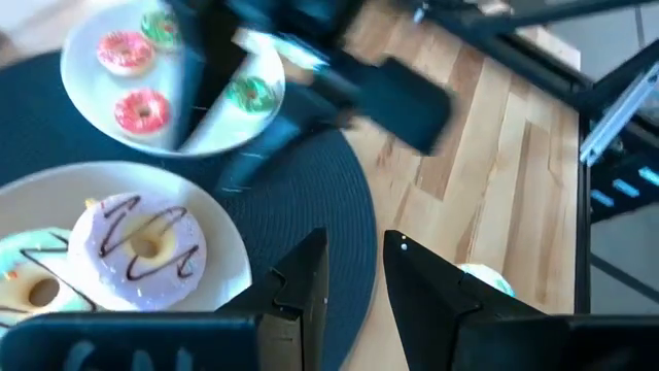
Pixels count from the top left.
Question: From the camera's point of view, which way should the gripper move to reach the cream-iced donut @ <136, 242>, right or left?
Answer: Left

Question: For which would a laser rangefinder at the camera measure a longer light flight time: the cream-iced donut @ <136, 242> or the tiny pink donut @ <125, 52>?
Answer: The tiny pink donut

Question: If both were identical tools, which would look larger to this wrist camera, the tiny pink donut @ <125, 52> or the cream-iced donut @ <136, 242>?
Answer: The cream-iced donut

